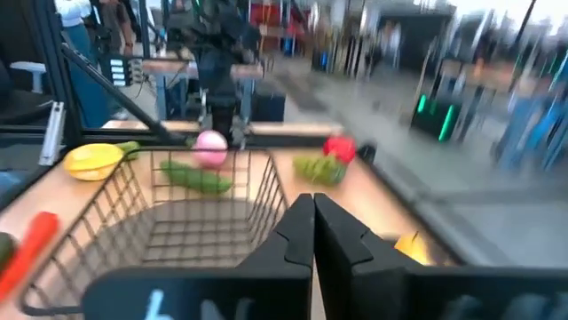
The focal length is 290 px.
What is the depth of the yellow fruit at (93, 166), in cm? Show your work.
Real size ≈ 7.2 cm
Endpoints: (93, 144), (93, 180)
Size in the image = 180 - 144 = 36 px
Distance = focal length × real size / size in the image = 290 × 7.2 / 36 = 58.0 cm
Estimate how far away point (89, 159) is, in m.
0.564
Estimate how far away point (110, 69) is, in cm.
197.4
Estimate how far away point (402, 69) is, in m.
4.758
